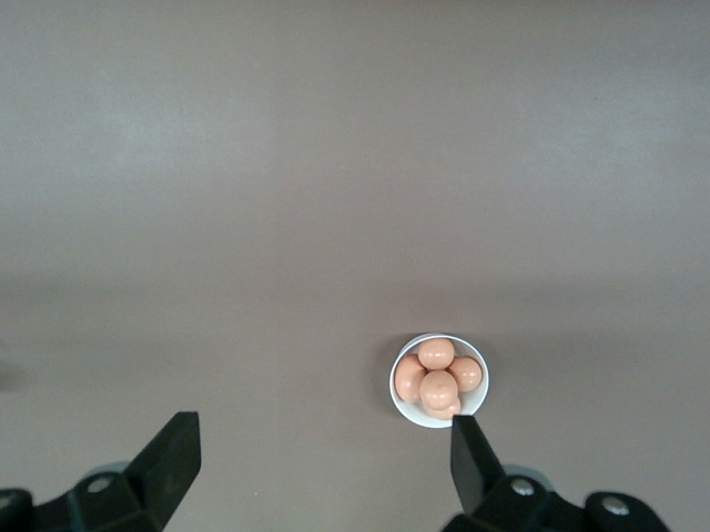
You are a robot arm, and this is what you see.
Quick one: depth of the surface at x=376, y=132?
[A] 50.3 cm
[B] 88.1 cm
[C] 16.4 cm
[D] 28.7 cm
[A]
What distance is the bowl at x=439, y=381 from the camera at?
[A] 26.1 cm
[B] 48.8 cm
[B]
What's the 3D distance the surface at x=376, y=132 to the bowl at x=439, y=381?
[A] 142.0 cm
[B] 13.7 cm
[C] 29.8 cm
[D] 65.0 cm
[C]
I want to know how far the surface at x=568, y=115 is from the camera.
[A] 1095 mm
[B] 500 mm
[B]
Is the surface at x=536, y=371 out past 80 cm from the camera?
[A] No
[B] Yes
[A]
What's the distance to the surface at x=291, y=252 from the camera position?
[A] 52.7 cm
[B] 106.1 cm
[A]
